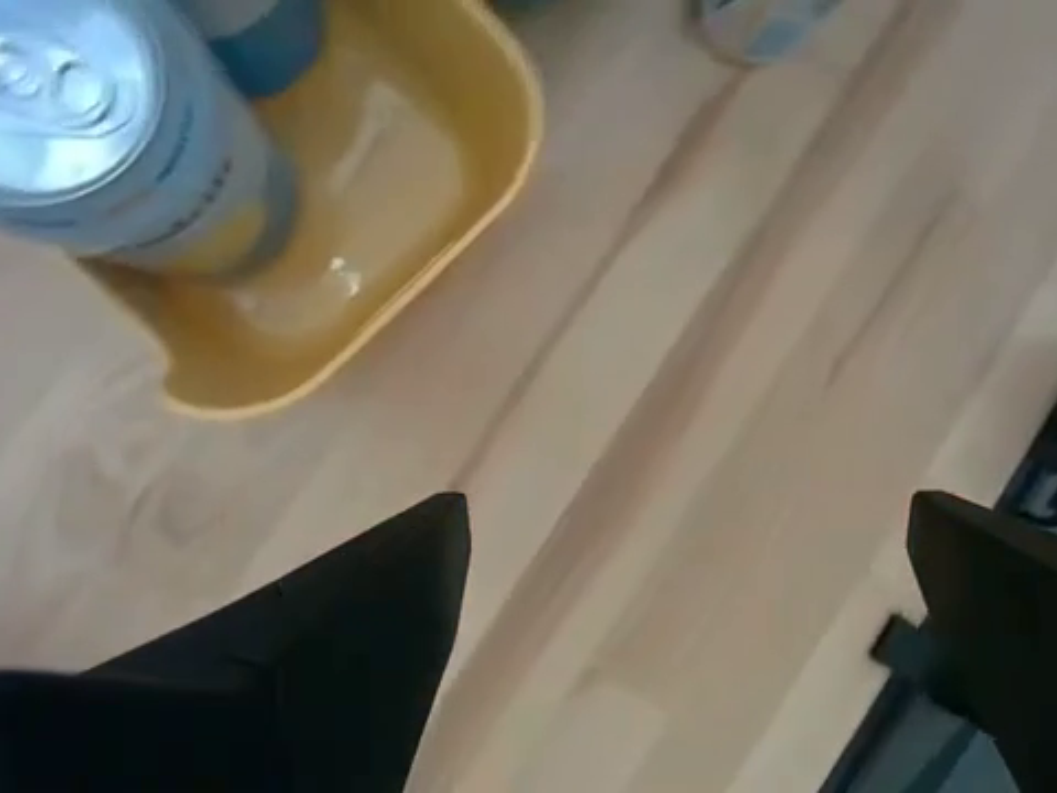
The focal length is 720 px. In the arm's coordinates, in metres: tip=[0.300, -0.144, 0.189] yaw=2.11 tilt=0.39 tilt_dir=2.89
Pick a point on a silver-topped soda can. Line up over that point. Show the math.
Silver-topped soda can: pixel (91, 139)
Spot straight below the gripper: (518, 415)
Offset right in the picture ≈ -0.104 m
Offset up in the picture ≈ 0.072 m
Picture right, in the arm's axes = (cos(yaw), sin(yaw)) = (cos(2.11), sin(2.11)) = (-0.513, 0.858)
Picture up, in the arm's axes = (-sin(yaw), cos(yaw)) = (-0.858, -0.513)
Move = offset right × picture right + offset up × picture up = -0.104 × (-0.513, 0.858) + 0.072 × (-0.858, -0.513) = (-0.008, -0.126) m
Goal = tip + move = (0.300, -0.144) + (-0.008, -0.126) = (0.292, -0.270) m
Distance to move = √((-0.008)² + (-0.126)²) = 0.126 m
Lined up already (within 0.02 m)? 0.126 ≥ 0.02, so no
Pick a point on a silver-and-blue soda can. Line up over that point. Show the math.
Silver-and-blue soda can: pixel (260, 34)
Spot straight below the gripper: (518, 415)
Offset right in the picture ≈ -0.083 m
Offset up in the picture ≈ 0.123 m
Picture right, in the arm's axes = (cos(yaw), sin(yaw)) = (cos(2.11), sin(2.11)) = (-0.513, 0.858)
Picture up, in the arm's axes = (-sin(yaw), cos(yaw)) = (-0.858, -0.513)
Move = offset right × picture right + offset up × picture up = -0.083 × (-0.513, 0.858) + 0.123 × (-0.858, -0.513) = (-0.063, -0.134) m
Goal = tip + move = (0.300, -0.144) + (-0.063, -0.134) = (0.237, -0.278) m
Distance to move = √((-0.063)² + (-0.134)²) = 0.148 m
Lined up already (within 0.02 m)? 0.148 ≥ 0.02, so no
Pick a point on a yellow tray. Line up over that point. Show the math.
Yellow tray: pixel (408, 120)
Spot straight below the gripper: (518, 415)
Offset right in the picture ≈ -0.041 m
Offset up in the picture ≈ 0.115 m
Picture right, in the arm's axes = (cos(yaw), sin(yaw)) = (cos(2.11), sin(2.11)) = (-0.513, 0.858)
Picture up, in the arm's axes = (-sin(yaw), cos(yaw)) = (-0.858, -0.513)
Move = offset right × picture right + offset up × picture up = -0.041 × (-0.513, 0.858) + 0.115 × (-0.858, -0.513) = (-0.078, -0.094) m
Goal = tip + move = (0.300, -0.144) + (-0.078, -0.094) = (0.222, -0.238) m
Distance to move = √((-0.078)² + (-0.094)²) = 0.122 m
Lined up already (within 0.02 m)? 0.122 ≥ 0.02, so no
